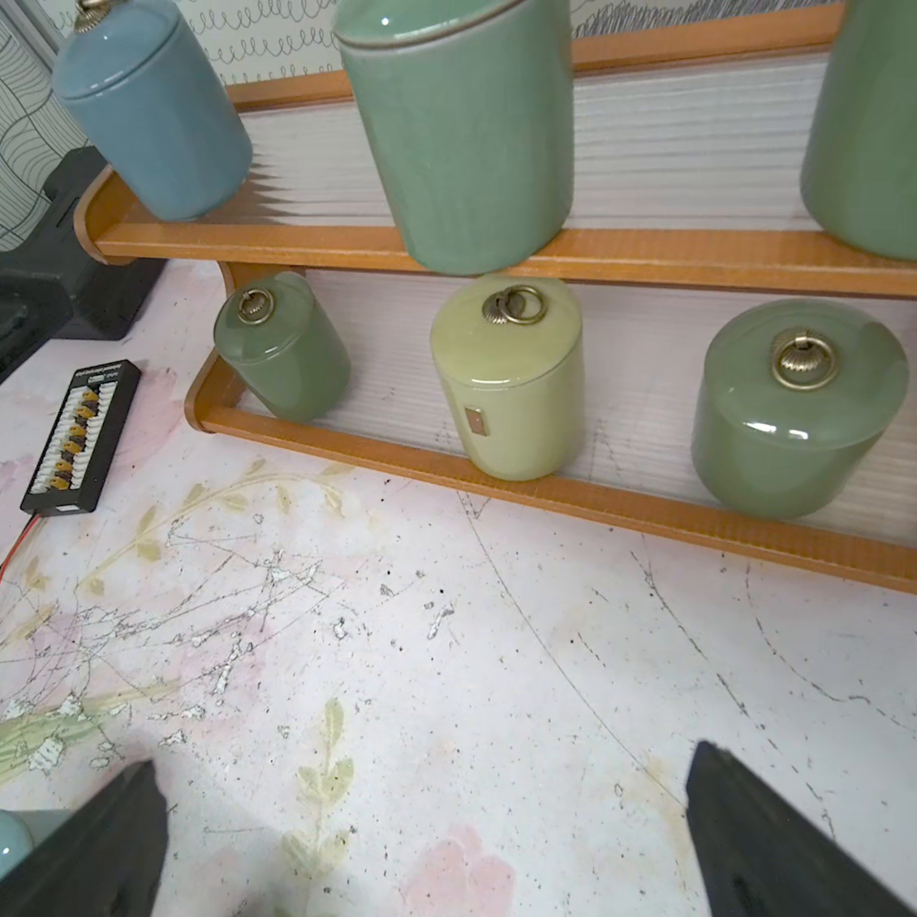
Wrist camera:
To drag the sage green canister seen at (275, 336) toward the centre of the photo, which way should it be pulled, right or left?
Right

Shifting the gripper to the camera's right: is that moving closer to the sage green canister seen at (275, 336)?
No

I want to add a text label beside the light blue tea canister seen at (134, 79) on its side away from the gripper. Should it go to the left or right of the light blue tea canister seen at (134, 79)?
Left

Which way, right or left, should the robot turn its wrist to bring the light blue tea canister seen at (134, 79) to the middle of the picture?
Left

With a gradient filter shading the lower part of the frame, which of the light blue tea canister seen at (134, 79) or the sage green canister seen at (275, 336) receives heavier shading?
The sage green canister

Which is safer from a crop that removes the bottom part of the photo, the light blue tea canister seen at (134, 79) or the sage green canister seen at (275, 336)?
The light blue tea canister

